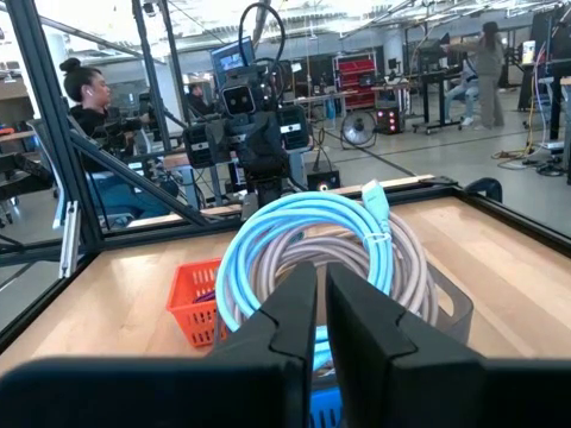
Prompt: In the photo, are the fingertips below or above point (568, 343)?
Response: The fingertips appear above point (568, 343) in the photo.

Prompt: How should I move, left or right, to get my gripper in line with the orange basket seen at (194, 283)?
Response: Left, no doubt.

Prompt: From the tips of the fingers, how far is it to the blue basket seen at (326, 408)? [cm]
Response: The gap is 20.1 centimetres.

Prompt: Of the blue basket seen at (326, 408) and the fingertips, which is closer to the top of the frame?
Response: The fingertips are nearer the top of the frame than the blue basket seen at (326, 408).

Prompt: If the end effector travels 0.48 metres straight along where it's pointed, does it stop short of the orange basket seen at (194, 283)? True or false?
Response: False

